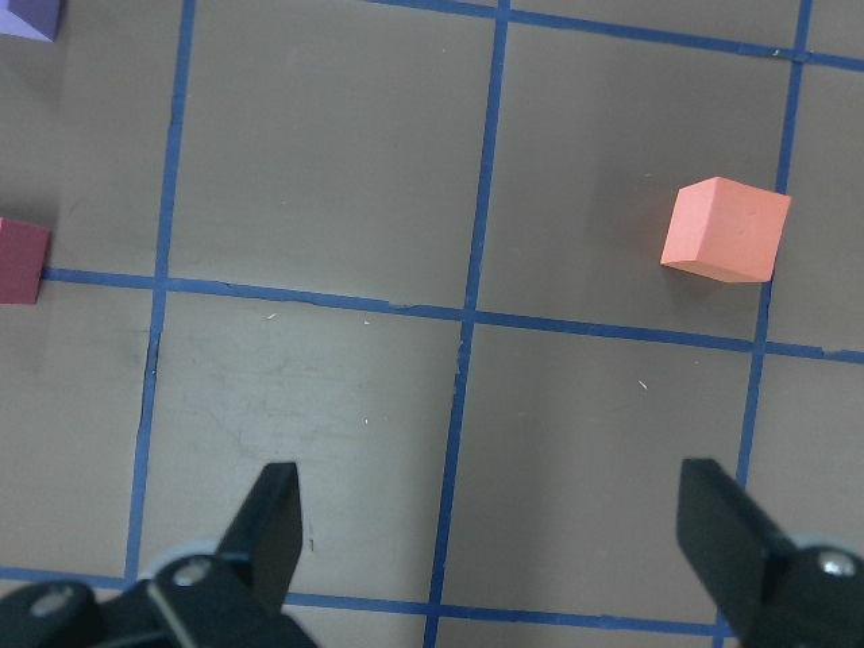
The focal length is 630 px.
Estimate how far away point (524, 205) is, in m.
0.500
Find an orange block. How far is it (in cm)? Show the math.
Position in the image: (724, 230)
Edge pixels: (672, 216), (778, 244)
Apparent span = sqrt((778 - 672)**2 + (244 - 216)**2) = 110 px
Real span ~ 7.9 cm
Depth = focal length * real span / apparent span = 630 * 7.9 / 110 = 45.2 cm
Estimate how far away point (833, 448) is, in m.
0.523
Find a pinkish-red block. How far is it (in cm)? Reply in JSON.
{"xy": [18, 261], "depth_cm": 44.9}
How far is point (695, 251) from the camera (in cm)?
44.9
